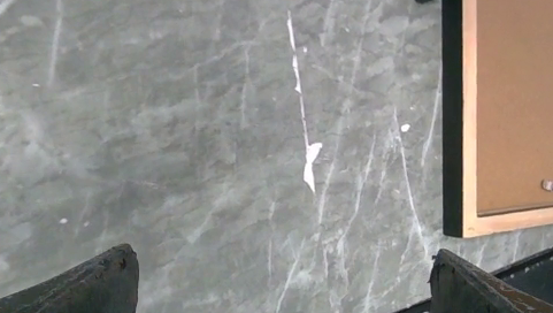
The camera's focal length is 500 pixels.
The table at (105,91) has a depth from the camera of 10.5 in.
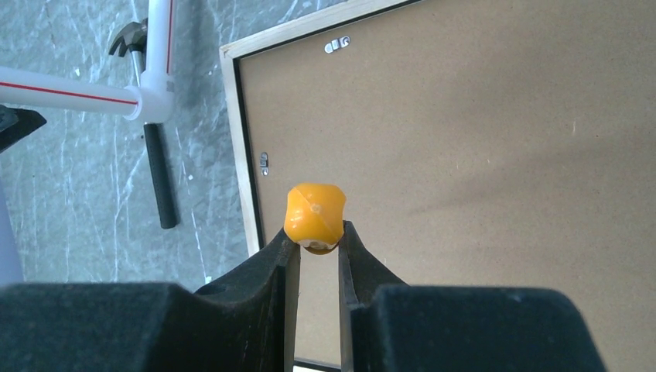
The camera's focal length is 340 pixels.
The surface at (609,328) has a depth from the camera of 8.6 in.
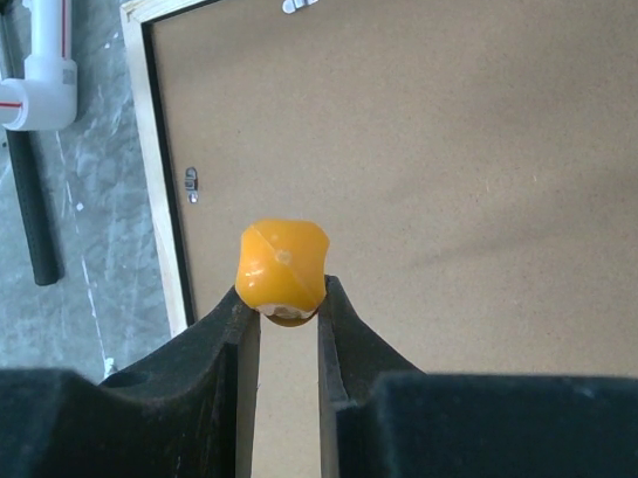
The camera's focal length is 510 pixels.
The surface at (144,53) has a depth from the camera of 12.2 in.
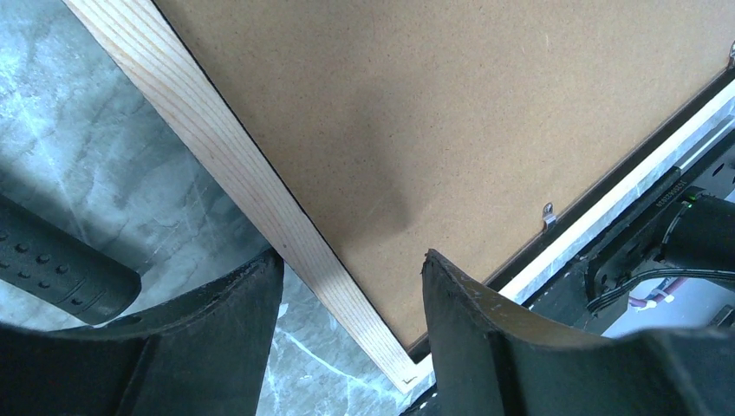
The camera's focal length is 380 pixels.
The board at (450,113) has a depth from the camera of 6.0 in.
